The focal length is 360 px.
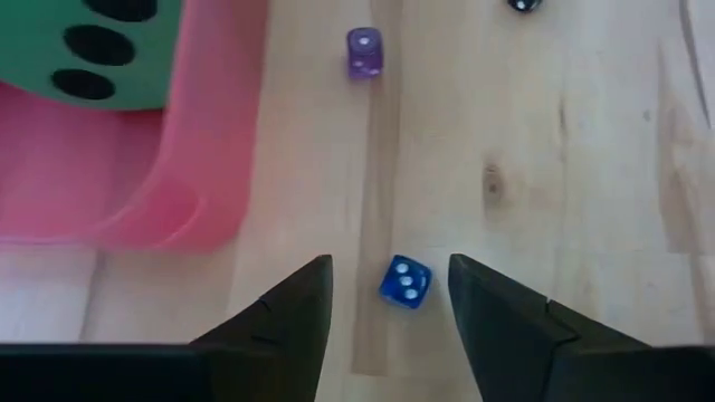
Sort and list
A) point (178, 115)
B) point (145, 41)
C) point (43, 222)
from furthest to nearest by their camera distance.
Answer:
point (43, 222) > point (145, 41) > point (178, 115)

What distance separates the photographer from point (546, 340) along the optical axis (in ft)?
0.201

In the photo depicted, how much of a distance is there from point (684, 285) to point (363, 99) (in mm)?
131

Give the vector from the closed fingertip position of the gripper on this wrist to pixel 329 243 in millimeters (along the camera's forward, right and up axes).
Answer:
(19, -21, 5)

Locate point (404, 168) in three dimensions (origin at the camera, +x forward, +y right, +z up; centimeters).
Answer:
(13.5, 1.7, 1.4)

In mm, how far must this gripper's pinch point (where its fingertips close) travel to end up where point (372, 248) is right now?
19

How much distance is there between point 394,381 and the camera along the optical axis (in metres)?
0.116

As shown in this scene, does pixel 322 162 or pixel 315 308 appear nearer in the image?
pixel 315 308

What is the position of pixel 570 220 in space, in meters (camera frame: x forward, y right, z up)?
(0.129, 0.075, -0.006)

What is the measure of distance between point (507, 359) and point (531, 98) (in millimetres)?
107

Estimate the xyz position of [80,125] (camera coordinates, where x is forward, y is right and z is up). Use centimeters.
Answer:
(14.2, -11.1, 3.1)

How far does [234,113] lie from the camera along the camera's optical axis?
113 mm

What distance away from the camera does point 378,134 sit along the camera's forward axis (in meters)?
0.139

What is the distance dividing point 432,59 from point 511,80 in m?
0.032

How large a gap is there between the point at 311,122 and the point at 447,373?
0.102m

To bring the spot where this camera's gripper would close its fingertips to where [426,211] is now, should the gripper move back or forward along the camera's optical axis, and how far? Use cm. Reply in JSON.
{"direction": "forward", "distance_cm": 2.1}

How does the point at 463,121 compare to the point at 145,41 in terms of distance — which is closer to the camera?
the point at 145,41

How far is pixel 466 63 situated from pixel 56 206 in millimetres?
167

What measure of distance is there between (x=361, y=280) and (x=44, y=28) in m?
0.115

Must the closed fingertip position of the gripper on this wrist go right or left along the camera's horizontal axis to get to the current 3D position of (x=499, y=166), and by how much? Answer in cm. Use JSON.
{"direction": "right", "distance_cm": 4.2}

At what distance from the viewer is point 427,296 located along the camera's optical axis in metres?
0.123

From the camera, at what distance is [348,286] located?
124 mm

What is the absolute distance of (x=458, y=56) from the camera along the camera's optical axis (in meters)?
0.147

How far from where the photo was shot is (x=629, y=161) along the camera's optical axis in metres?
0.134

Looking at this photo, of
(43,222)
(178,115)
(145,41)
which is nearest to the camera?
(178,115)

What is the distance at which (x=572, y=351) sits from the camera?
0.056m

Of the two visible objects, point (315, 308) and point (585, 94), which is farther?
point (585, 94)
